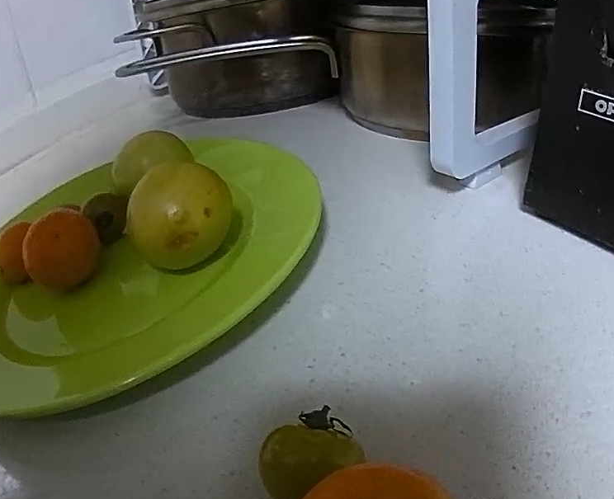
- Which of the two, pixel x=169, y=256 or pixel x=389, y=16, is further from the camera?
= pixel x=389, y=16
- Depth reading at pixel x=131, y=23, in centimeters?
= 50.9
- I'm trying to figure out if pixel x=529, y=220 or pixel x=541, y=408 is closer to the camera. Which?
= pixel x=541, y=408
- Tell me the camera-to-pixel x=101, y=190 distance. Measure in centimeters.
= 32.2
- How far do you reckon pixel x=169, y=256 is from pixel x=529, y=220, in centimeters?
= 17.6
